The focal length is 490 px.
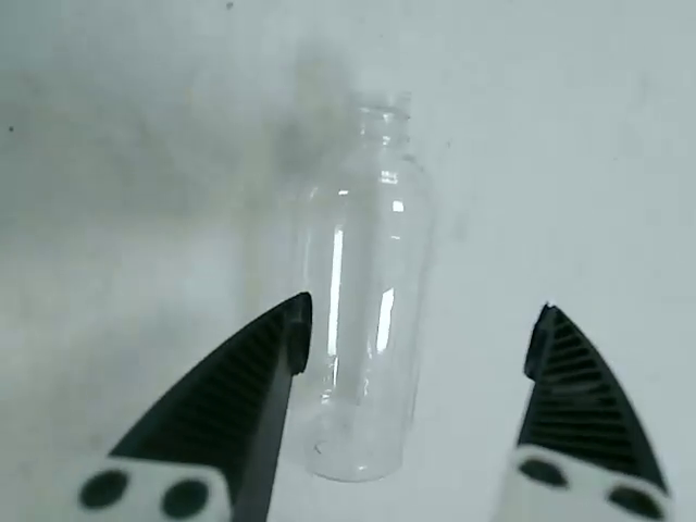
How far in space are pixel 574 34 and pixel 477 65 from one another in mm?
42

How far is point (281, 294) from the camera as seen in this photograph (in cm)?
16.4

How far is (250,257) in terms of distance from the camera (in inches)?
6.19

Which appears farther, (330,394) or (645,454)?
(330,394)

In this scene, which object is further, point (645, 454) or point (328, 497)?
point (328, 497)

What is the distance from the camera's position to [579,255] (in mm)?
205

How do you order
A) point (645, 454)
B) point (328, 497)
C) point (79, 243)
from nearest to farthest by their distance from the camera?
point (645, 454)
point (79, 243)
point (328, 497)

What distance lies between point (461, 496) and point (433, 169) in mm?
145

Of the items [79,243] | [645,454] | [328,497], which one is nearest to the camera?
[645,454]

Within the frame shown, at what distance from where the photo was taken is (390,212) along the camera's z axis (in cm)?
16.9

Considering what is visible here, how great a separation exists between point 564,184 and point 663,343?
10.6 cm

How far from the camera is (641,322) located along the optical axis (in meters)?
0.23

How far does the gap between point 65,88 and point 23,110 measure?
12mm

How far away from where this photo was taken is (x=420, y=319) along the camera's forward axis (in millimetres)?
186

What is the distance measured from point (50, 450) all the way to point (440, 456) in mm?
143

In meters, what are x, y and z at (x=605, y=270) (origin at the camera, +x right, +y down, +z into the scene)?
(0.106, 0.004, 0.212)

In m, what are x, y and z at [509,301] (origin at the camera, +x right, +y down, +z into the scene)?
(0.061, 0.016, 0.198)

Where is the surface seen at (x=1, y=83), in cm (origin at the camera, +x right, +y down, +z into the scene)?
(-9.1, -4.5, 12.4)

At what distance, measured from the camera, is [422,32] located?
0.16 meters

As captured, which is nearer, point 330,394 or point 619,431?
point 619,431

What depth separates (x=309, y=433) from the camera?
7.16 inches

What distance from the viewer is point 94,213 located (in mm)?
139
